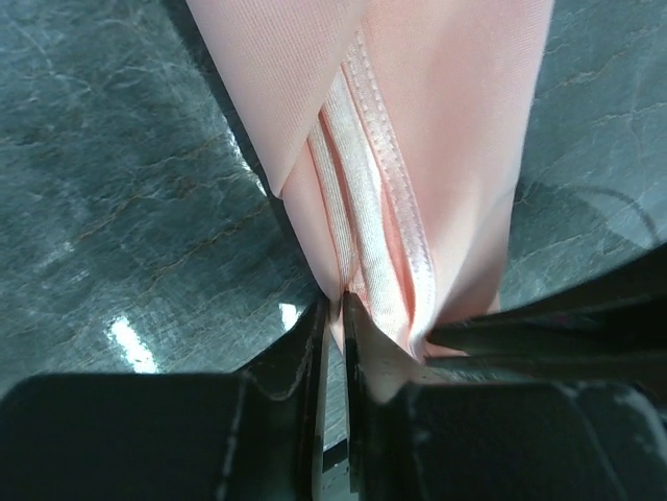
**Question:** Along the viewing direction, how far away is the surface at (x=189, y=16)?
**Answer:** 3.3 inches

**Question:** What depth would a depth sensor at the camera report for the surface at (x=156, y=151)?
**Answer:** 3.8 inches

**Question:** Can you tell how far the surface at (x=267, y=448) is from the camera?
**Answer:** 2.1 inches

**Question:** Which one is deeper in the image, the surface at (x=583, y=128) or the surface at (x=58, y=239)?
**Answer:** the surface at (x=583, y=128)

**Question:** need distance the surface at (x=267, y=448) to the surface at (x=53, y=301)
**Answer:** 3.2 inches

